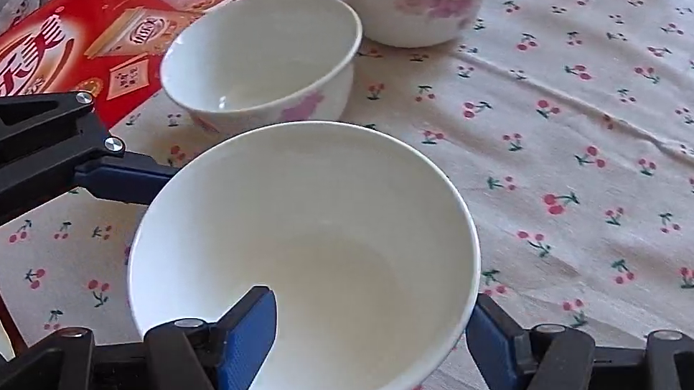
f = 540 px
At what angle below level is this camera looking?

approx. 50 degrees

